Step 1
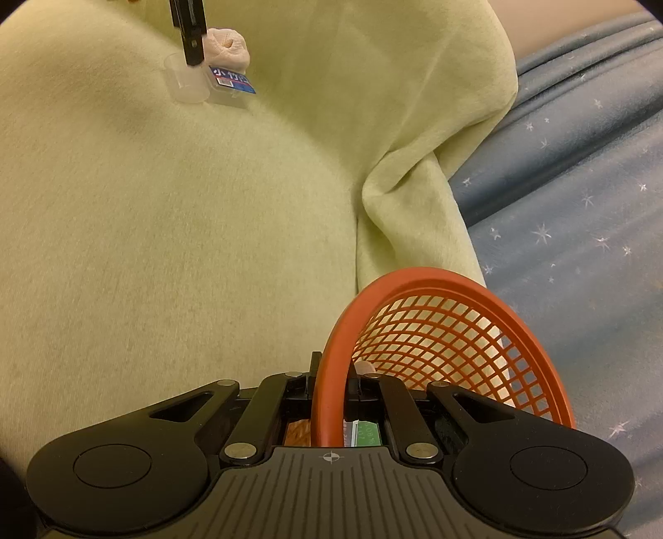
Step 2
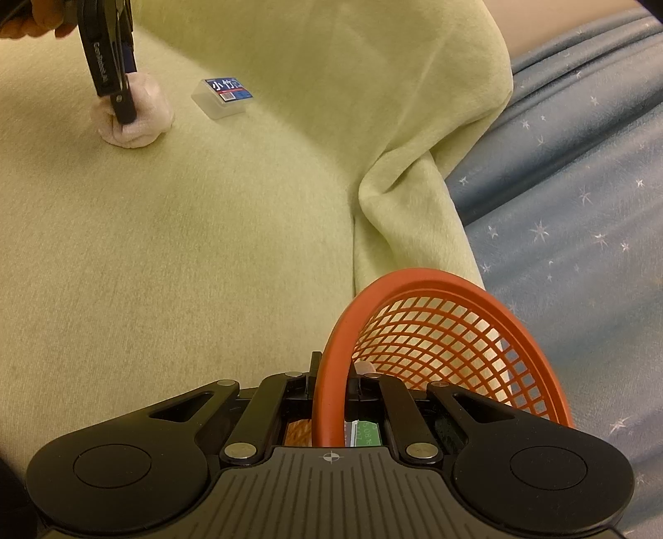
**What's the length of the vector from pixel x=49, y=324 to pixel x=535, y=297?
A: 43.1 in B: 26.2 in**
B

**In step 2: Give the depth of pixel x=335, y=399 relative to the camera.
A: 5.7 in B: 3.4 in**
B

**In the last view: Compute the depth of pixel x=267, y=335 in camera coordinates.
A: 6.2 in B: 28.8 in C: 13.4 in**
C

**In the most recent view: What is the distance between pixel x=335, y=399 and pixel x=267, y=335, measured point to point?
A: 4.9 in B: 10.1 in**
B

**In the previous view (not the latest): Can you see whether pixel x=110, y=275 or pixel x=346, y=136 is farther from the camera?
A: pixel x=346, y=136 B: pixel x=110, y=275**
A

